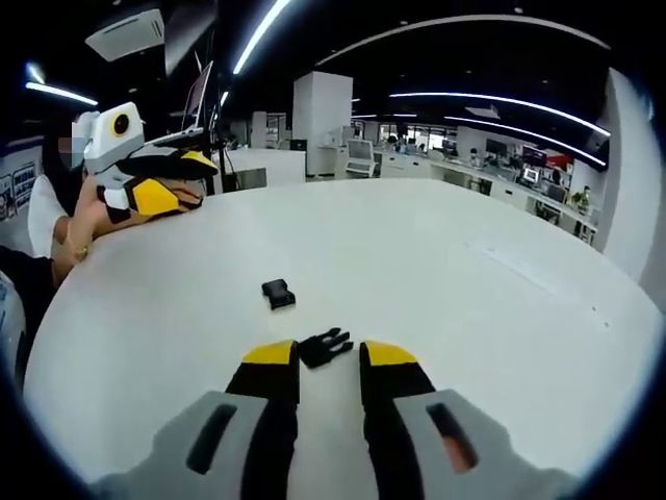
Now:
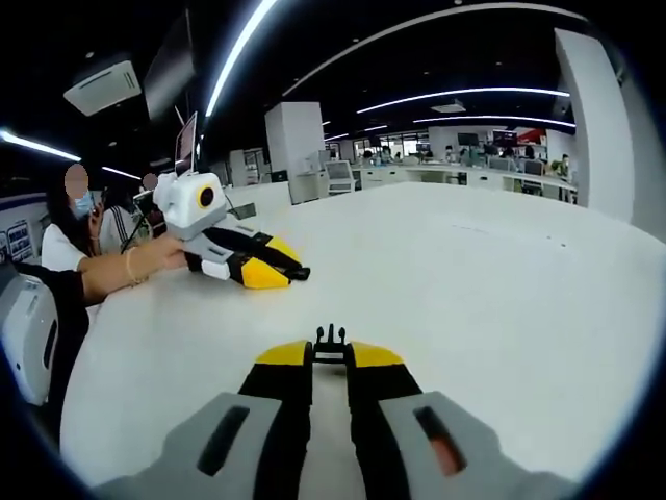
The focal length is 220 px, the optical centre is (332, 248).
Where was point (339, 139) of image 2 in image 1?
[366, 118]
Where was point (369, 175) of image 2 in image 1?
[391, 161]
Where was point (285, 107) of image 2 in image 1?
[317, 77]
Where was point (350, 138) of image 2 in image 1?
[377, 119]
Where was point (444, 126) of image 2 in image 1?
[475, 129]
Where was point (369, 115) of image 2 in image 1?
[402, 101]
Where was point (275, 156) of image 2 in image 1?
[297, 124]
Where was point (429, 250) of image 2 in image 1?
[478, 307]
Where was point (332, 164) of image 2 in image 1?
[354, 141]
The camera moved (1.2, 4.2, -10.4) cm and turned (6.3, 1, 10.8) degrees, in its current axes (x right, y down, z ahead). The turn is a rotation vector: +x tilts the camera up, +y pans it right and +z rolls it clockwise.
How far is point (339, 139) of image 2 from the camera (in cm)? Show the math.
Match in image 1: (366, 118)
Lens distortion: too large to triangulate
Depth by eye: about 563.9 cm
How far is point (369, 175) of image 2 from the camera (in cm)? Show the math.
Match in image 1: (391, 161)
Lens distortion: too large to triangulate
Depth by eye: about 307.2 cm
